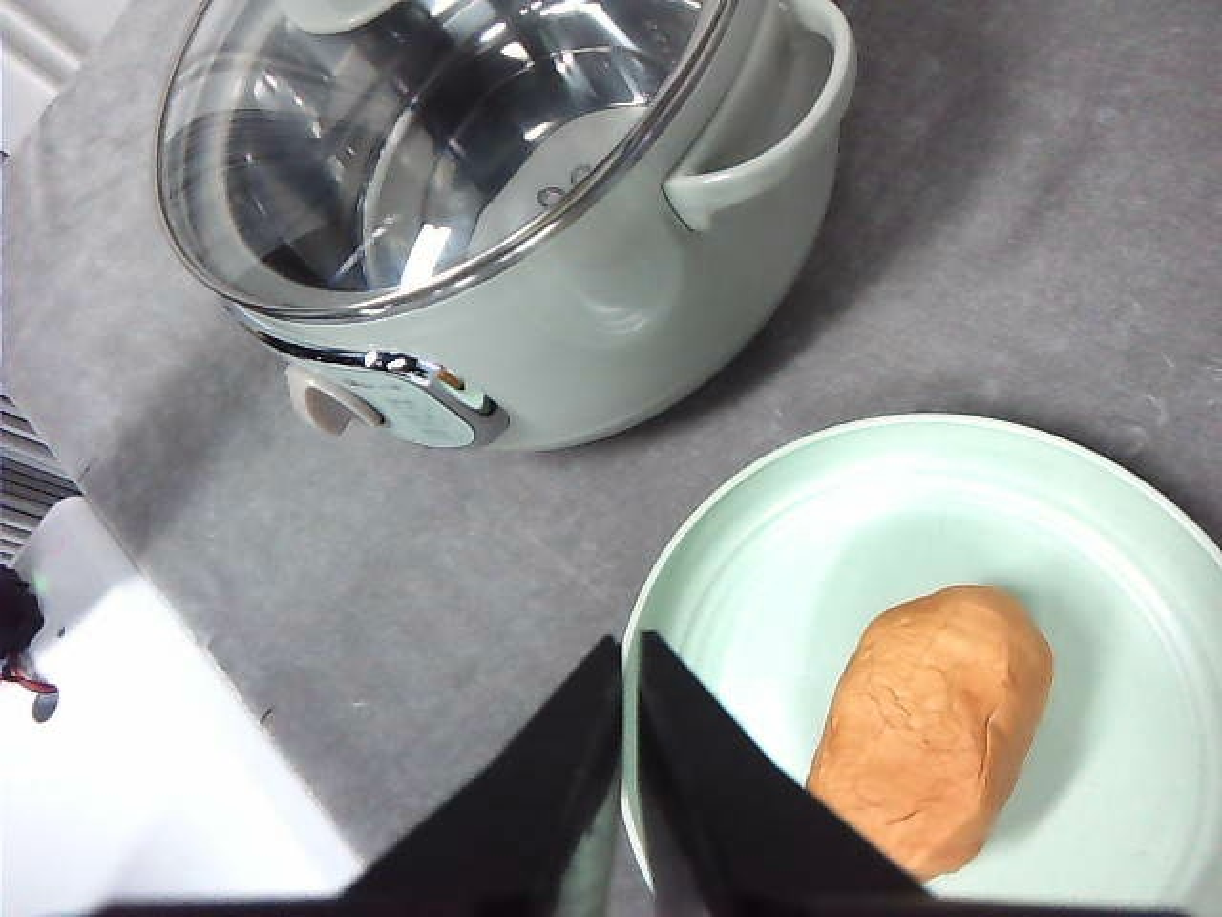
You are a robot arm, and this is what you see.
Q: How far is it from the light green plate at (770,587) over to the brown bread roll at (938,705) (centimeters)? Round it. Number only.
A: 9
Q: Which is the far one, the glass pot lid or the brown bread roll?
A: glass pot lid
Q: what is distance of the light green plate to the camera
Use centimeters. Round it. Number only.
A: 32
